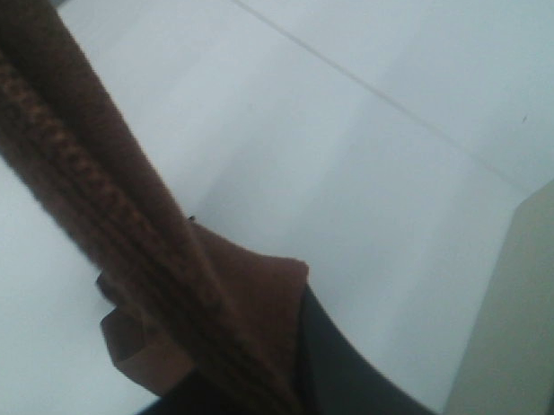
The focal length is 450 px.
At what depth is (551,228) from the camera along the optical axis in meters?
0.470

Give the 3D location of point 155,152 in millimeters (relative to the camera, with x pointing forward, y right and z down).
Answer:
(545, -147, -67)

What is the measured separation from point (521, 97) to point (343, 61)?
9.45 inches

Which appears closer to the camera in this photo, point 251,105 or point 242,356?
point 242,356

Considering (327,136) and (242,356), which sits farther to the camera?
(327,136)

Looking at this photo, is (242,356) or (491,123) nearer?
(242,356)

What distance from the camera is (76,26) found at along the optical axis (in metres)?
0.602

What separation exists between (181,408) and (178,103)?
0.542m

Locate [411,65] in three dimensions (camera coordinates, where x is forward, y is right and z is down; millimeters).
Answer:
(606, 182, -193)

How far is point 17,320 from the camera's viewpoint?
0.481 meters

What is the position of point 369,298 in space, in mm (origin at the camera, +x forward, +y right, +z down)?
(505, 103, 101)

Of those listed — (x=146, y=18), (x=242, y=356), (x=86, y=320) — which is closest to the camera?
(x=242, y=356)

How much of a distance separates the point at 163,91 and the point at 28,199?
206 mm

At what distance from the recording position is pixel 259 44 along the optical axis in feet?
1.986

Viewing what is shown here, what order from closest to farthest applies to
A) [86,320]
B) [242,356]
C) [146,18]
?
1. [242,356]
2. [86,320]
3. [146,18]

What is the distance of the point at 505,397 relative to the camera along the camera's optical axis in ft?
1.303

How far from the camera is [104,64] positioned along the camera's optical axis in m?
0.585

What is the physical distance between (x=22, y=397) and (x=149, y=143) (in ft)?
0.979

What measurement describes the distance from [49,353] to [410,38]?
1.925 feet

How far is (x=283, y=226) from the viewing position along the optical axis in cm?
52.4

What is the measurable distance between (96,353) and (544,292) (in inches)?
17.25

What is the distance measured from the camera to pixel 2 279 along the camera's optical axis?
493 mm

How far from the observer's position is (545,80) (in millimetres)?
608
